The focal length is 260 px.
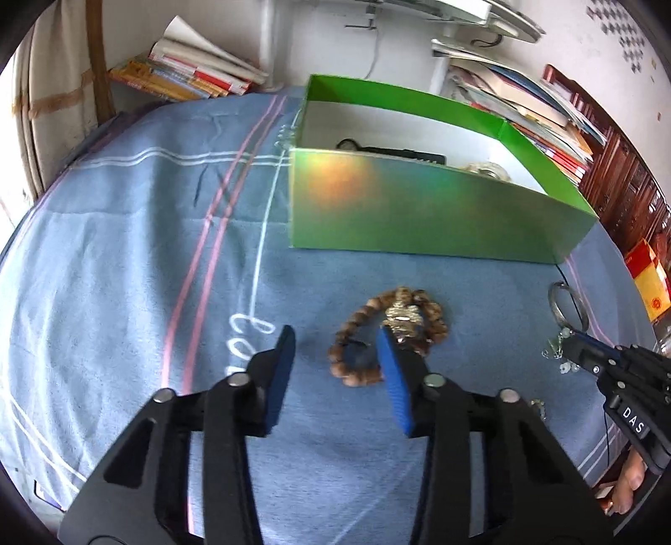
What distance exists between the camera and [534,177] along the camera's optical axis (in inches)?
8.97

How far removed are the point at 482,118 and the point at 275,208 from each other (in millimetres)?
296

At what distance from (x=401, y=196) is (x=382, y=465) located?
14.0 cm

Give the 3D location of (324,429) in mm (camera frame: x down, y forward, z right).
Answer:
(78, 106, -5)

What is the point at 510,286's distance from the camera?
0.172 meters

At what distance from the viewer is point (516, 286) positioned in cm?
17.3

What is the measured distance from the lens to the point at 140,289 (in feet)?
0.440

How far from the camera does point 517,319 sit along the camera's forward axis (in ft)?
0.507

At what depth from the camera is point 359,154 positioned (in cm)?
11.4

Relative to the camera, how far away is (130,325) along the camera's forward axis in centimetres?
11.9

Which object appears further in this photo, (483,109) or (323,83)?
(483,109)

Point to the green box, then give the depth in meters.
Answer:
[420,210], 0.142 meters

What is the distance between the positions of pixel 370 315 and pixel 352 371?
3.5 centimetres

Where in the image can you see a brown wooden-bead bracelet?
[357,321]

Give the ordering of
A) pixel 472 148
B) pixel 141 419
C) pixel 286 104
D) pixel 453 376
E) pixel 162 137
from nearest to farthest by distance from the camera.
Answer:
1. pixel 141 419
2. pixel 453 376
3. pixel 162 137
4. pixel 472 148
5. pixel 286 104

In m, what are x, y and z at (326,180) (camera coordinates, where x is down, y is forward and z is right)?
(-0.043, 0.125, -0.004)

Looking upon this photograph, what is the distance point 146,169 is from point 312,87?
0.662 ft

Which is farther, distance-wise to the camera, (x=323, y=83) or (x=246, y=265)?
(x=323, y=83)

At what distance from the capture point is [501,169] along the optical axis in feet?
0.639
